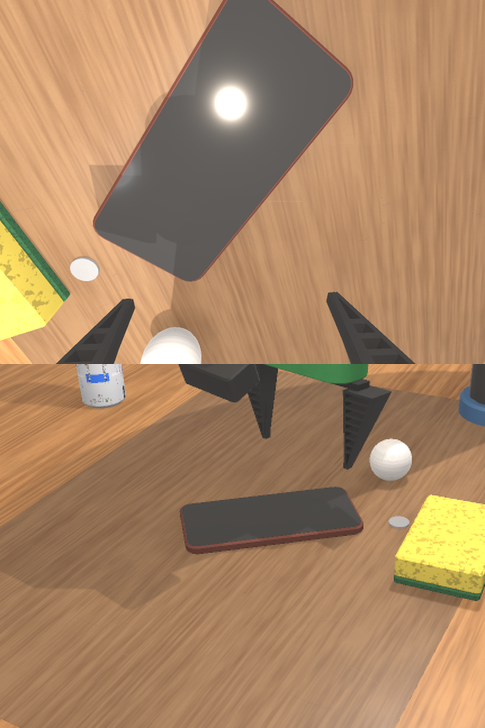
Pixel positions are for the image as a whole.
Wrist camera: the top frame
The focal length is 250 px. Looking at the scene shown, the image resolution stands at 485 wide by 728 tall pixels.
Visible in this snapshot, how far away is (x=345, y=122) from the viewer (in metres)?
0.137

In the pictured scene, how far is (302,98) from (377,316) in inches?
6.81

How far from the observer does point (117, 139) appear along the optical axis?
136 millimetres

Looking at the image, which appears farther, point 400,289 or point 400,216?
point 400,289

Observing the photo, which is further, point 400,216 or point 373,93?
point 400,216

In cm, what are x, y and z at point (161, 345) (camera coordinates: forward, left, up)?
(15.7, 5.1, -10.5)

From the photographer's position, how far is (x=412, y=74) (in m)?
0.130

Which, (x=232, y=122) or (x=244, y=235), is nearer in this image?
(x=232, y=122)

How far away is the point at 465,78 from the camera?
13.1cm

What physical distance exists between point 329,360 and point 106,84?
0.252 m

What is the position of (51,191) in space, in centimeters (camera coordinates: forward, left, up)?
(14.5, 11.3, -0.5)

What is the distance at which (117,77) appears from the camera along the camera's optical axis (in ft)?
0.412

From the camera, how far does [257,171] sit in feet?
0.447

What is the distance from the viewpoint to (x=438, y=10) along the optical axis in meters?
0.120

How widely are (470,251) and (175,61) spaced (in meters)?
0.224

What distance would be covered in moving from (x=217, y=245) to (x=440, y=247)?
15.1cm

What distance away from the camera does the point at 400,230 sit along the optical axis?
162mm
